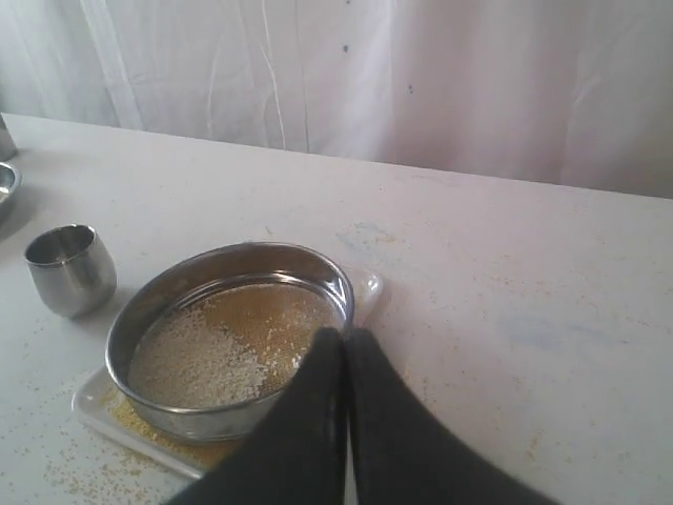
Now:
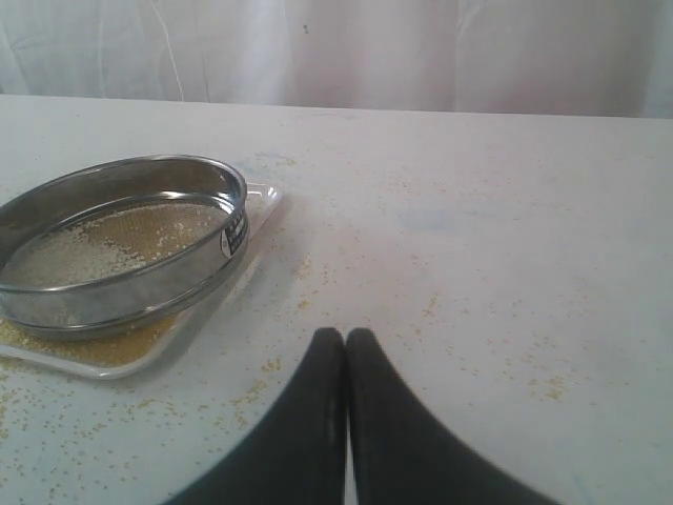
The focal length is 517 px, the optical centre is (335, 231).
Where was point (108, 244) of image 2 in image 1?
[224, 331]
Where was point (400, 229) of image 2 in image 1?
[501, 341]
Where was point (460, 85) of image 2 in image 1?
[568, 154]
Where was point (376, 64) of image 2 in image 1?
[480, 126]
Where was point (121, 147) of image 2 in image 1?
[230, 205]
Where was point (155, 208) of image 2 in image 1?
[263, 288]
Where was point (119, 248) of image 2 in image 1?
[233, 337]
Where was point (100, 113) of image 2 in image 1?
[210, 159]
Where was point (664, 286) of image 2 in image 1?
out of view
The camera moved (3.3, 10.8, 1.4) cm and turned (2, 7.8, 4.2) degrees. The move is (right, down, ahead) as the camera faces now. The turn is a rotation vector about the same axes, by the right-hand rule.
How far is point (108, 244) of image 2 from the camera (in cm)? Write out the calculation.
Match in image 1: (224, 331)
Lens distortion: small
Corrected for the turn = (224, 331) rotated by (-2, -7.8, -4.2) degrees = (155, 365)
Parallax in y = 365 - 244 = 121 px
Pixels from centre = 365 - 231 = 134 px
Depth = (focal length * move down - pixels from centre * move ahead) / parallax = (517 * 10.8 - 134 * 1.4) / 121 = (5583.6 - 187.6) / 121 = 5396 / 121 = 44.6 cm
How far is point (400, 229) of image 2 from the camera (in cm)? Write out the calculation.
Match in image 1: (501, 341)
Lens distortion: small
Corrected for the turn = (501, 341) rotated by (-2, -7.8, -4.2) degrees = (435, 346)
Parallax in y = 346 - 229 = 117 px
Pixels from centre = 346 - 231 = 115 px
Depth = (focal length * move down - pixels from centre * move ahead) / parallax = (517 * 10.8 - 115 * 1.4) / 117 = (5583.6 - 161) / 117 = 5422.6 / 117 = 46.3 cm
